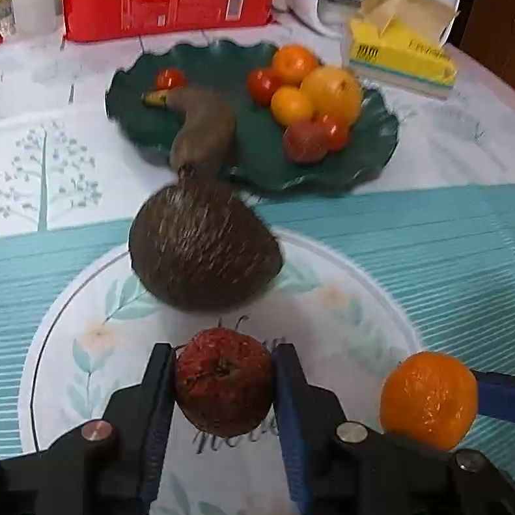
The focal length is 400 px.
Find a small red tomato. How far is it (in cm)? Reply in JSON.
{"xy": [264, 80], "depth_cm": 30.9}
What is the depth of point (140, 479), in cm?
7.0
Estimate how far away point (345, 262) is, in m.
0.230
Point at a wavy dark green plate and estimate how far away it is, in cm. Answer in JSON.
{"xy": [221, 65], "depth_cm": 37.0}
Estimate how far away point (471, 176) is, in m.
0.305
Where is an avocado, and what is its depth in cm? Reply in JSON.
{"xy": [203, 250], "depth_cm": 15.9}
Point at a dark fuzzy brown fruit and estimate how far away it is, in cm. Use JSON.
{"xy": [224, 371], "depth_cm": 10.3}
